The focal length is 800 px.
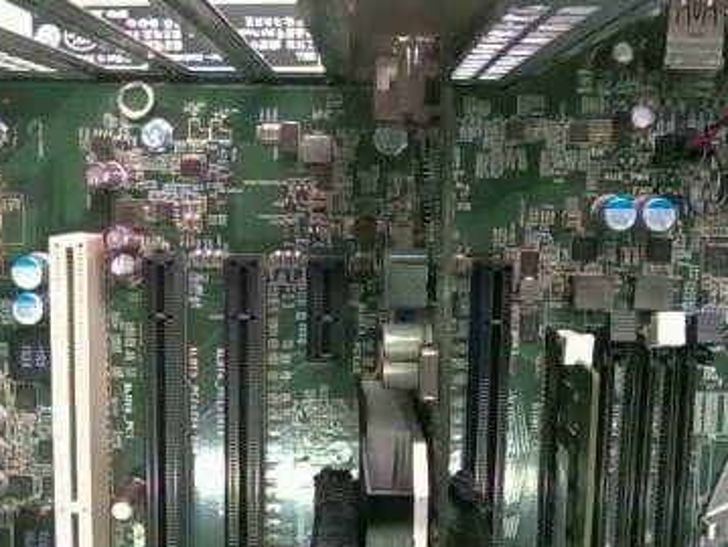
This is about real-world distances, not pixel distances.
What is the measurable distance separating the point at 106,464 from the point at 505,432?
0.336ft

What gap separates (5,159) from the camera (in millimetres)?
200

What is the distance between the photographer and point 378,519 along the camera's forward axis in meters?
0.127

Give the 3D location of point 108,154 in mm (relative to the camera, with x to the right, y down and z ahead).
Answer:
(-65, -30, 200)

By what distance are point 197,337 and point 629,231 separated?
0.369 feet

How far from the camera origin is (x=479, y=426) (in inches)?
8.03

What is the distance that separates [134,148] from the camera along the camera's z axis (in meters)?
0.200

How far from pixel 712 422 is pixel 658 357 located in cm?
2.9

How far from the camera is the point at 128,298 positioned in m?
0.202

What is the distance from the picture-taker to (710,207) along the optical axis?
200mm

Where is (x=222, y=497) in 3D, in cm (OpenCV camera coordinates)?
(-3.7, 5.8, 20.8)

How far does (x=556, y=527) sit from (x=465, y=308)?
0.062 m

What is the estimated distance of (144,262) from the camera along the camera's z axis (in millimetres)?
198

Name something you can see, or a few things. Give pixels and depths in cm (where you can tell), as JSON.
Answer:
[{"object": "gpu", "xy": [396, 458]}, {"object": "motherboard", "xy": [317, 193], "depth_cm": 20.0}]

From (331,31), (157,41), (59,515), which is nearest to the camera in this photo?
(331,31)

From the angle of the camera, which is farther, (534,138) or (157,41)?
(534,138)

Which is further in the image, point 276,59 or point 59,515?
point 59,515

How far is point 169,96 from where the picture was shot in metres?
0.198
